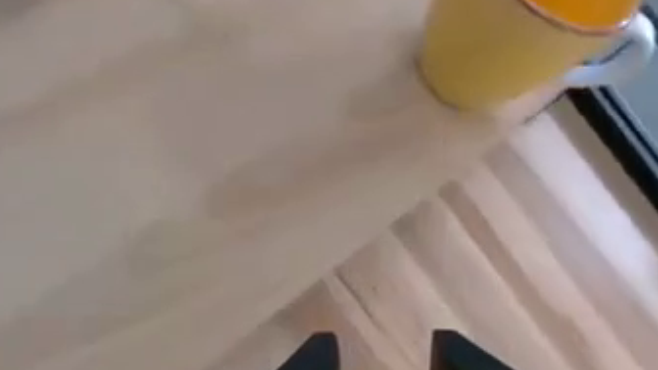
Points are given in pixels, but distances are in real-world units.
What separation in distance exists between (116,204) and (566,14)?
9.63 inches

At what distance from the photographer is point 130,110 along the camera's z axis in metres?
0.325

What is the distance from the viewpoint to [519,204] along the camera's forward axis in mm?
431

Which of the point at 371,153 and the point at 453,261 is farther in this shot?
the point at 453,261

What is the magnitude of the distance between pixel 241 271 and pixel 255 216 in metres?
0.030

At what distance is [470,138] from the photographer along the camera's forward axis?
382 mm

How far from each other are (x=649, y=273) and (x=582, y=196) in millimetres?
72

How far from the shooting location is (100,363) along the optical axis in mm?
278

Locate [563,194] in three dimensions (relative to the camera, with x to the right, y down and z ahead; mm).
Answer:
(163, 8, 445)

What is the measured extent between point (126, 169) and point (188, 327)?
0.084 meters

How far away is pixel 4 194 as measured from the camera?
0.960 ft

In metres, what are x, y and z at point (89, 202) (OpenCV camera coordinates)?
(-0.114, 0.009, 0.302)

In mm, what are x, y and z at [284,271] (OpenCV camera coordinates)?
(-22, 44, 319)

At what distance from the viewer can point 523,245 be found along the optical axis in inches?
16.59

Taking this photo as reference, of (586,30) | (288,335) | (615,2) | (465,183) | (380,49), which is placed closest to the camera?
(586,30)

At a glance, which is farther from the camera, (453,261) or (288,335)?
(453,261)

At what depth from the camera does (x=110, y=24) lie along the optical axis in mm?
339

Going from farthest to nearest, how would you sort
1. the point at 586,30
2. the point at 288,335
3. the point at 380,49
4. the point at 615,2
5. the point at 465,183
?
the point at 465,183, the point at 380,49, the point at 288,335, the point at 615,2, the point at 586,30

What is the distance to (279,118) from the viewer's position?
348mm

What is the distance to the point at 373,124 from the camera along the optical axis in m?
0.365

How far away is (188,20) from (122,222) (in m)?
0.119

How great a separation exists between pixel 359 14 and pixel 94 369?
24.6 centimetres

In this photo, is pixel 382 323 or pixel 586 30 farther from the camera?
pixel 382 323
